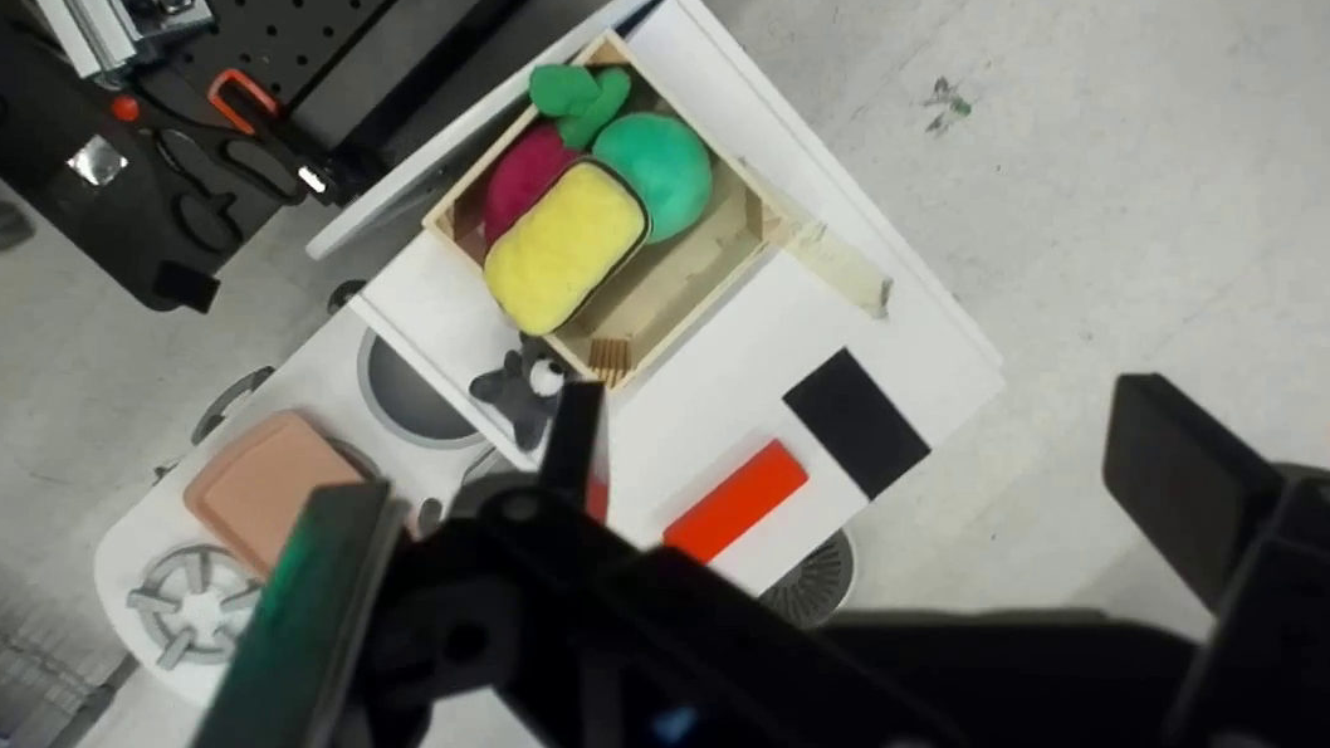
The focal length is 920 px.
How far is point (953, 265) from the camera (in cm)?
134.2
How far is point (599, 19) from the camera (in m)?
0.447
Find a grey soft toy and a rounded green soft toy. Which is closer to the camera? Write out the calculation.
Grey soft toy: pixel (522, 389), depth ≈ 50.0 cm
Rounded green soft toy: pixel (650, 147), depth ≈ 44.0 cm
Compare the depths: 44.0 < 50.0
Answer: rounded green soft toy
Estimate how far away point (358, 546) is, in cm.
10.4
